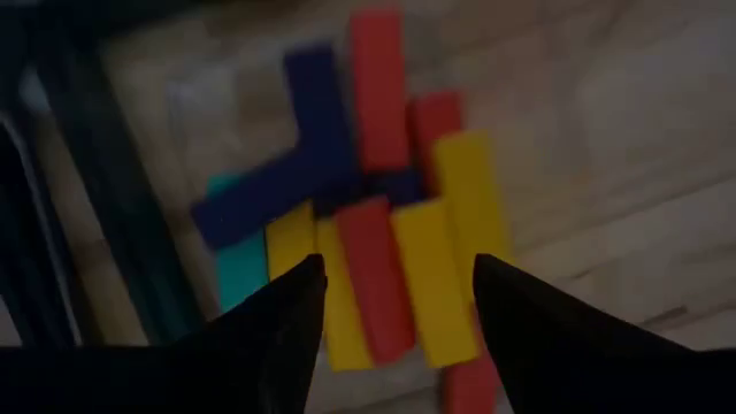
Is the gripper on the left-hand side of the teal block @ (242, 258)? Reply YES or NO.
NO

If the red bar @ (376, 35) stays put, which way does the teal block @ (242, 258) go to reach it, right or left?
right

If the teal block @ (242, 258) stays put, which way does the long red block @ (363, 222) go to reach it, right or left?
left

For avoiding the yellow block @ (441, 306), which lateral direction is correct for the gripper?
left

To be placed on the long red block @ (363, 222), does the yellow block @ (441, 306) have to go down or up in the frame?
up

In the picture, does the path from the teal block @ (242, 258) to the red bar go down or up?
up

